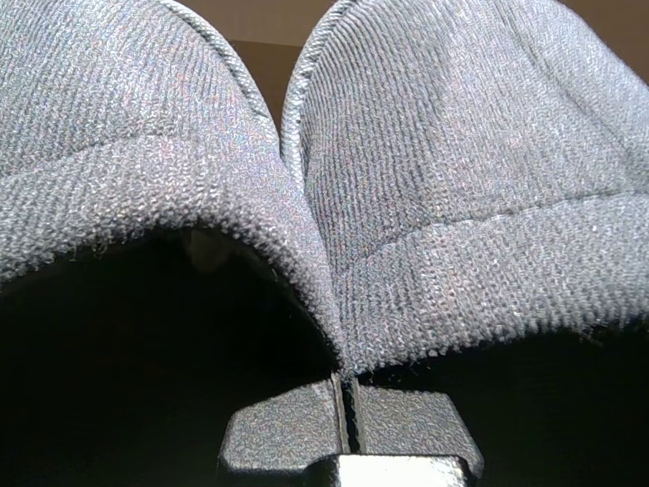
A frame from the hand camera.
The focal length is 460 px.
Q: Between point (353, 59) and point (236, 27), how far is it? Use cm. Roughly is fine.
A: 60
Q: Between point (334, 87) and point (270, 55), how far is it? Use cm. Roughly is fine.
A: 59
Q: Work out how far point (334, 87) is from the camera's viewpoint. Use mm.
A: 124
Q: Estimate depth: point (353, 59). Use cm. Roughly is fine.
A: 12
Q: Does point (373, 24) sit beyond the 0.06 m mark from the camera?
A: yes
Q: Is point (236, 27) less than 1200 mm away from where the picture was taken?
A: yes
